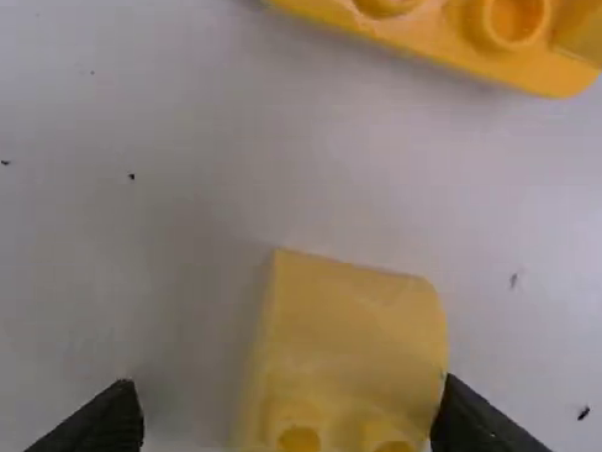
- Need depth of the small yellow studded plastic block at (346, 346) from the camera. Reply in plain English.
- Looking through the camera, the small yellow studded plastic block at (346, 346) is about 2.9 inches away.
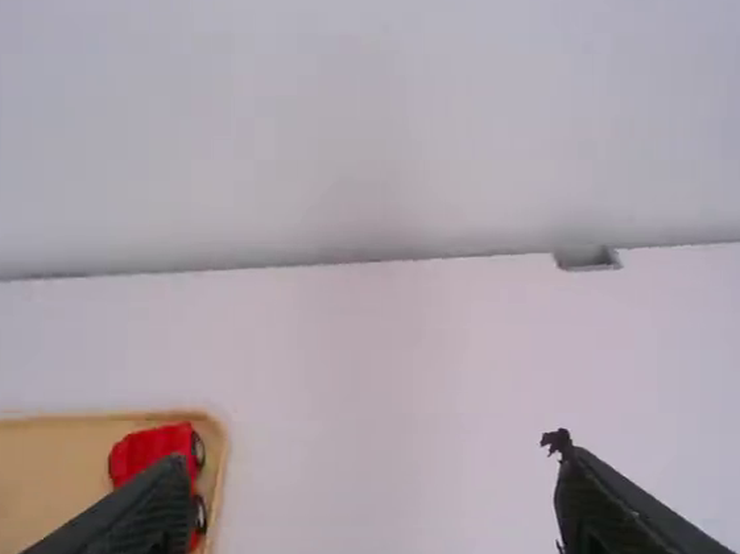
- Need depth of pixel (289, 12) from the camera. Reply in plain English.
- Looking through the camera, pixel (289, 12) is about 15.9 inches away.
